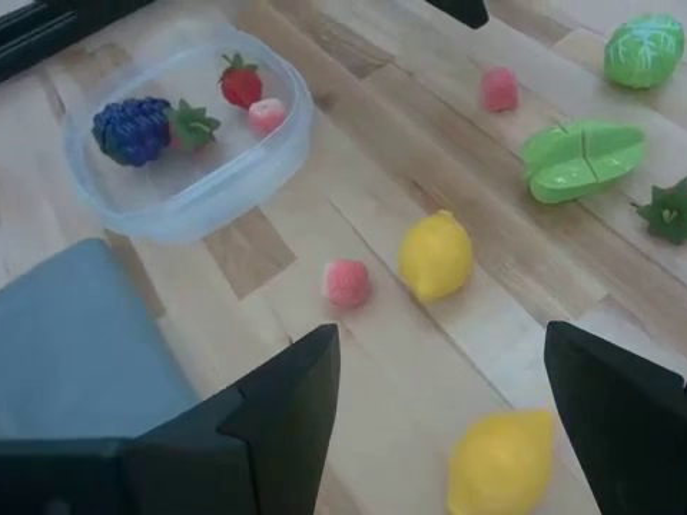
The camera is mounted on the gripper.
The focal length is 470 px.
The displacement from the fingertips to the tupperware at (249, 159) in the end-effector frame is 11.2 cm left, 0.9 cm up and 22.1 cm forward.
The along-axis distance from the fingertips to the yellow lemon at (437, 255) works out to 14.6 cm.
Along where the gripper points, the separation between its tips and the small red strawberry at (241, 80) is 29.5 cm.
Seen from the wrist camera, the small red strawberry at (241, 80) is offset from the fingertips by 13.6 cm left.
